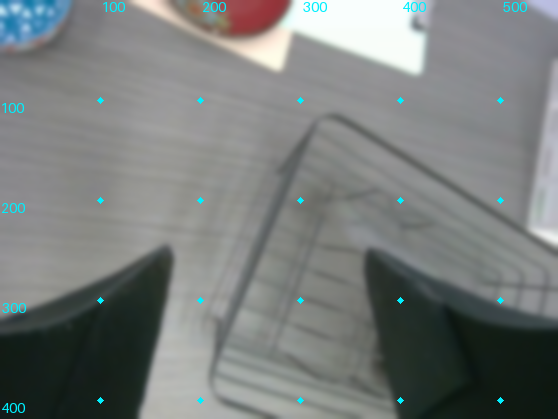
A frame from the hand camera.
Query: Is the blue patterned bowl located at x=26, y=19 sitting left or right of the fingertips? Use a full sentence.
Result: Aligning the TCP with the blue patterned bowl located at x=26, y=19 requires a shift to the left.
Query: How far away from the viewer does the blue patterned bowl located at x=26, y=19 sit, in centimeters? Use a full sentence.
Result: Along the camera's viewing axis, the blue patterned bowl located at x=26, y=19 is 27.7 cm out.
